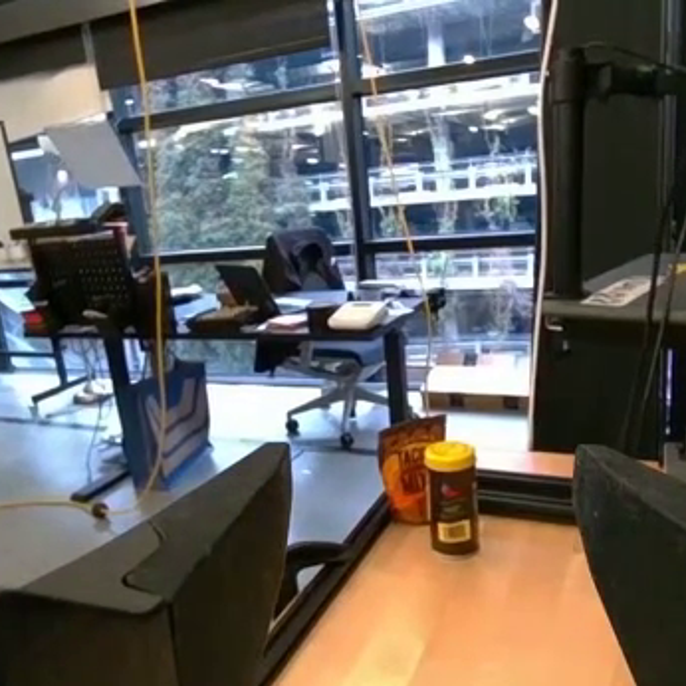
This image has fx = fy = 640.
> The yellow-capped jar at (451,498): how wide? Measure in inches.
1.8
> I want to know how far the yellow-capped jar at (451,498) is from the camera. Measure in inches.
24.5
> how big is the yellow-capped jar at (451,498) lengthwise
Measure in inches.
4.4
